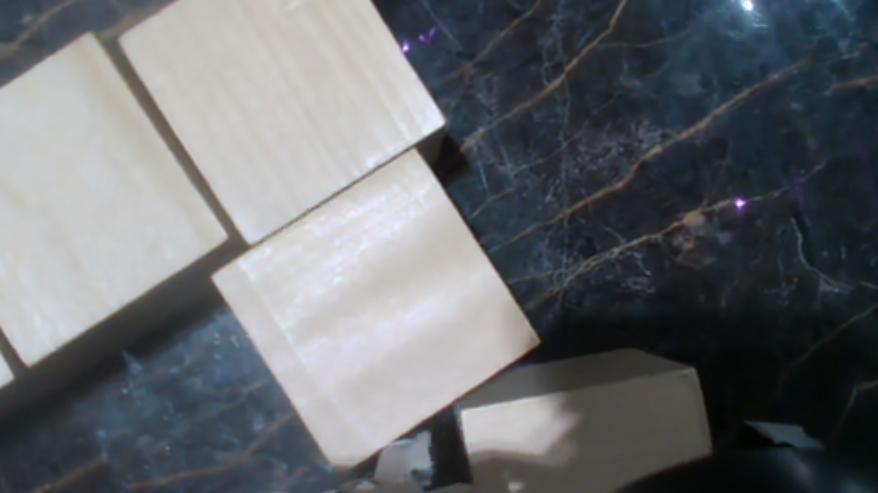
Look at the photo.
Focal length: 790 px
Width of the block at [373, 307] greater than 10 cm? No.
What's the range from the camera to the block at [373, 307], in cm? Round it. That's 20 cm.
